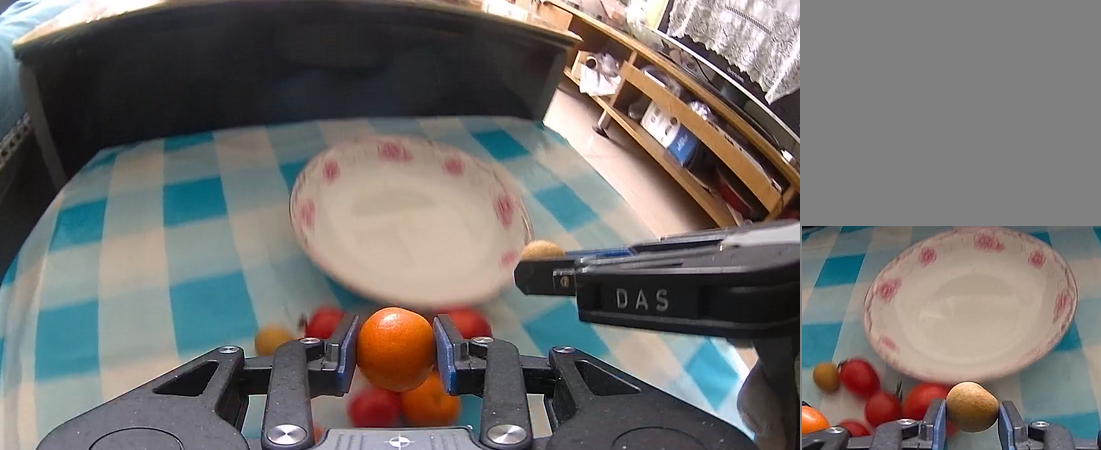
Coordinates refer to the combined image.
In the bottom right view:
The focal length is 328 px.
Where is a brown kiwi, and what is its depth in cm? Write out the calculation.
Position in the image: (972, 407)
Endpoints: (954, 424), (988, 391)
Apparent size = √((988 - 954)² + (424 - 391)²) = 47 px
Physical size ≈ 2.0 cm
Depth = focal length × physical size / apparent size = 328 × 2.0 / 47 = 14.0 cm
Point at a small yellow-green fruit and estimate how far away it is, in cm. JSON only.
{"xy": [826, 377], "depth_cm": 25.4}
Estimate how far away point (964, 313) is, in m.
0.293
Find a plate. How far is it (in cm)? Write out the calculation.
Position in the image: (924, 334)
Endpoints: (863, 312), (1077, 297)
Apparent size = √((1077 - 863)² + (312 - 297)²) = 215 px
Physical size ≈ 18.0 cm
Depth = focal length × physical size / apparent size = 328 × 18.0 / 215 = 27.5 cm
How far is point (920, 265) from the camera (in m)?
0.326
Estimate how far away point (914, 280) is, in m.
0.319
